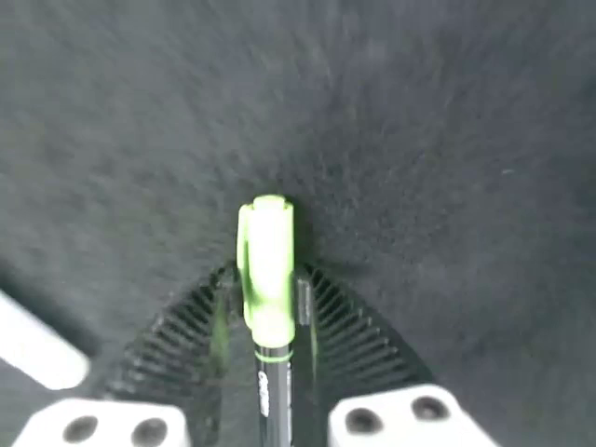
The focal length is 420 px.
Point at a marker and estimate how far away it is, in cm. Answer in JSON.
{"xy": [265, 221], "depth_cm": 11.2}
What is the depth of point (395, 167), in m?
0.116
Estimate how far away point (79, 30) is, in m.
0.104
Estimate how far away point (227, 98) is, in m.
0.110
